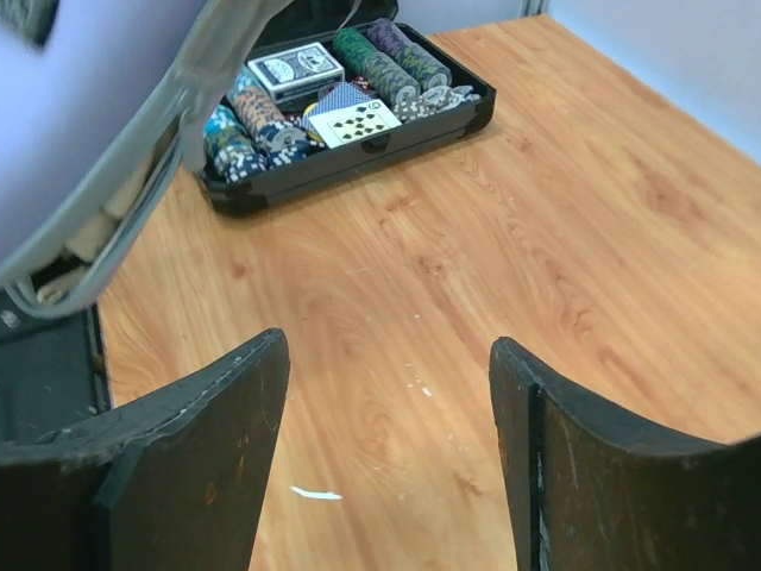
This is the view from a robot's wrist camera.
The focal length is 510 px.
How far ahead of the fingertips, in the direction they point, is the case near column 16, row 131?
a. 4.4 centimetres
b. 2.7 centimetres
b
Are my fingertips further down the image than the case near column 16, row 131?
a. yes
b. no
a
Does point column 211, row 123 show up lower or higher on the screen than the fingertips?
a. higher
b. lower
a
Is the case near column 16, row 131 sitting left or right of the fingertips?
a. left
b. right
a
